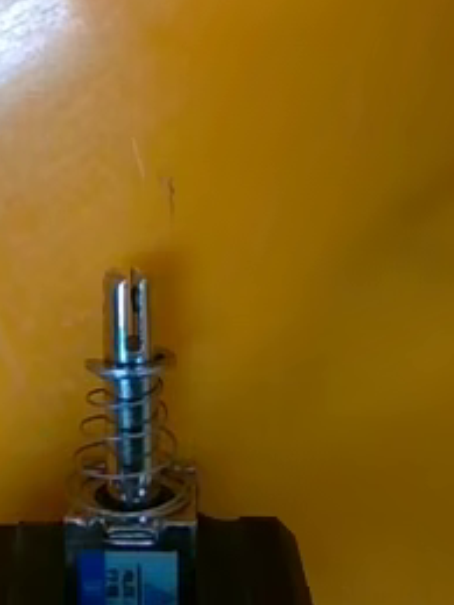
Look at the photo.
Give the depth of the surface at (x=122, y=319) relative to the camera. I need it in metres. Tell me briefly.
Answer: In camera coordinates, the surface at (x=122, y=319) has a depth of 0.102 m.
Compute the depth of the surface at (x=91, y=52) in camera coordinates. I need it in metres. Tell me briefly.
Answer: From where the picture was taken, the surface at (x=91, y=52) is about 0.099 m away.
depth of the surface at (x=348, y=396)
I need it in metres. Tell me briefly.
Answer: From the viewpoint of this photo, the surface at (x=348, y=396) is 0.109 m away.
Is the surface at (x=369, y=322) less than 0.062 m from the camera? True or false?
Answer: false
